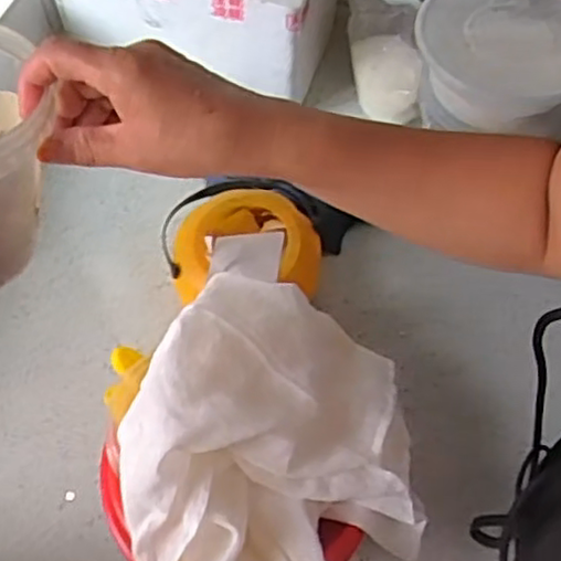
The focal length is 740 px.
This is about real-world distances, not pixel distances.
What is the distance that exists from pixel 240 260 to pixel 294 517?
21.4cm

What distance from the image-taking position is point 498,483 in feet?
2.002

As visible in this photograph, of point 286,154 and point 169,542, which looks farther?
point 169,542

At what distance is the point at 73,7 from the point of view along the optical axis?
72.3cm

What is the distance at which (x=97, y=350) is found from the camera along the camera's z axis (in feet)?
2.165

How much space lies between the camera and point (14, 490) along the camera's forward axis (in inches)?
24.12

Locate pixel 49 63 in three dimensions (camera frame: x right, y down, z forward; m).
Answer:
(-0.118, -0.111, 0.373)

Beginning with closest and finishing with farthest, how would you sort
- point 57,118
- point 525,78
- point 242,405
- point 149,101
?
1. point 149,101
2. point 57,118
3. point 242,405
4. point 525,78

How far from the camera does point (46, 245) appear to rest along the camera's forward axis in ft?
2.308

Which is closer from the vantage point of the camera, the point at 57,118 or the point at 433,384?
the point at 57,118

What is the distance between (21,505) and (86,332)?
0.477ft

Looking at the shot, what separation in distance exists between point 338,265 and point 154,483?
1.056 feet

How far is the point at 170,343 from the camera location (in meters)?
0.470

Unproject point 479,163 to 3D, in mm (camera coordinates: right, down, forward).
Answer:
(115, -67, 417)

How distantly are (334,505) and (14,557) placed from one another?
10.49 inches

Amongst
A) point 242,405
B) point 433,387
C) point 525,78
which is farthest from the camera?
point 433,387

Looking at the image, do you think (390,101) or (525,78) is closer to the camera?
(525,78)

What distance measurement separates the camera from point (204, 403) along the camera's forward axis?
0.454 meters

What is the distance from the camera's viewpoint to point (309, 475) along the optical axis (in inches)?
18.88

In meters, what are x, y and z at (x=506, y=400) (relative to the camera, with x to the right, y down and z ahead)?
(0.192, 0.100, 0.637)

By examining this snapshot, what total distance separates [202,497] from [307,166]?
201 millimetres

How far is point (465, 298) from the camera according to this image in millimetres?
675

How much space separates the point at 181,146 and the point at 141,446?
0.176 m
